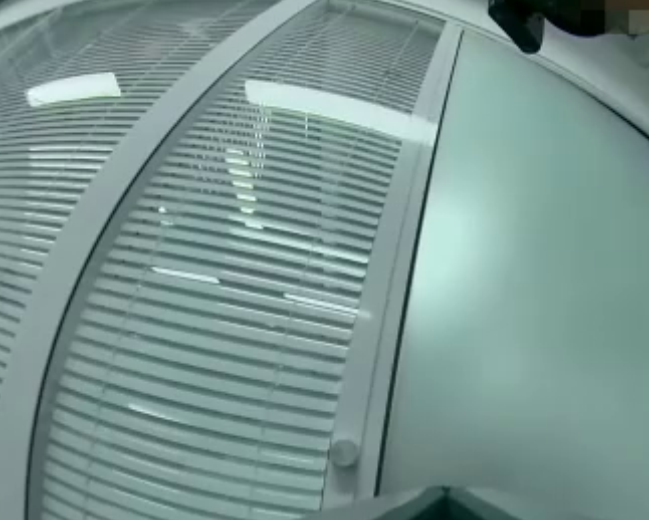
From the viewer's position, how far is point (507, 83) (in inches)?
27.49

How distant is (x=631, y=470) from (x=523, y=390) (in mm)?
256

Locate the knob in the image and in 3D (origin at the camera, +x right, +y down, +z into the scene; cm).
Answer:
[344, 450], at (0.9, 20.6, 29.8)

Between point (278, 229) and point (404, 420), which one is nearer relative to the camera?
point (404, 420)

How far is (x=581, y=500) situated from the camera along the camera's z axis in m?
0.221

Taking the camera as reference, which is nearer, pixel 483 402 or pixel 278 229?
pixel 483 402

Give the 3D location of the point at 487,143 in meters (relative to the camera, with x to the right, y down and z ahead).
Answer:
(0.302, -0.252, 0.557)

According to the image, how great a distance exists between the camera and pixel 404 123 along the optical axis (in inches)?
21.60

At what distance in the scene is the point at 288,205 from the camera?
1.529 ft

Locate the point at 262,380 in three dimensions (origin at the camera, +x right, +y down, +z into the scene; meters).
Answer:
(-0.078, 0.134, 0.349)

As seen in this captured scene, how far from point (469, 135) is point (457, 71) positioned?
262mm

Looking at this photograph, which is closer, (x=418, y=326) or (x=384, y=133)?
(x=418, y=326)

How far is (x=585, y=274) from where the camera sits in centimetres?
40.5

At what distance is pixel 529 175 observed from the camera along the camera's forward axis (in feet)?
1.701

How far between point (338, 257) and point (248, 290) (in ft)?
0.399

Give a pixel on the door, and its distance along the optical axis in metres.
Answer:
[573, 294], 0.386 metres

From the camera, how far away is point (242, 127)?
0.560 meters

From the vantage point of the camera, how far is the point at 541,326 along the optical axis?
14.23 inches

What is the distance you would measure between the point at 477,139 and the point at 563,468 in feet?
2.019
